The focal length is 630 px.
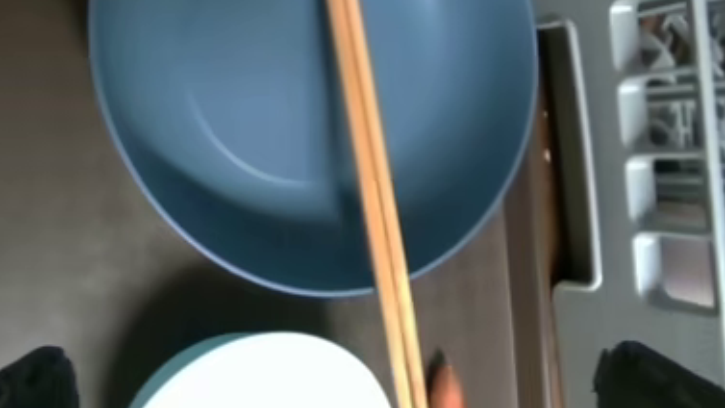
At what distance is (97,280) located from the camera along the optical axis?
25.1cm

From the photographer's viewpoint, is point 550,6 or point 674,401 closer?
point 674,401

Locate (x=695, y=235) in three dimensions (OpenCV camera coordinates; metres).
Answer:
(0.158, 0.015, 0.306)

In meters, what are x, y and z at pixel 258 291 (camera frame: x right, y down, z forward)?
(-0.048, 0.040, 0.287)

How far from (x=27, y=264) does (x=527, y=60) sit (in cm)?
23.5

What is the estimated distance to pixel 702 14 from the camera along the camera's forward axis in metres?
0.281

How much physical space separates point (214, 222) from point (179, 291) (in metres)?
0.037

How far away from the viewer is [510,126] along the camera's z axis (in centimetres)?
29.6

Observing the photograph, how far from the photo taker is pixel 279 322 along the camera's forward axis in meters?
0.293

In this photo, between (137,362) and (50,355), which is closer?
(50,355)

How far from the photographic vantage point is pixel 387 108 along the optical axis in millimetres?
315

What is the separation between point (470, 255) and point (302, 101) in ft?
0.424

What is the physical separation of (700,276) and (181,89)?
262mm

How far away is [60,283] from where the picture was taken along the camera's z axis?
24.4 cm

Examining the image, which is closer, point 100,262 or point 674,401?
point 674,401

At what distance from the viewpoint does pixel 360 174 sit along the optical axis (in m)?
0.261

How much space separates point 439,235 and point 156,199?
12.1 centimetres

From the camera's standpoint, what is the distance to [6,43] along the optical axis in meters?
0.228

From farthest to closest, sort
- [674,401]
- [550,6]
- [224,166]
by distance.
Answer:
[550,6], [224,166], [674,401]

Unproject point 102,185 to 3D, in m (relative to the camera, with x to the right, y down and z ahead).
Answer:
(-0.106, -0.007, 0.249)

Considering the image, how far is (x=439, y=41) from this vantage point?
317 mm

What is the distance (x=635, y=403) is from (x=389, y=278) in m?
0.168

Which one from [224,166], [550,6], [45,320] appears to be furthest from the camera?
[550,6]
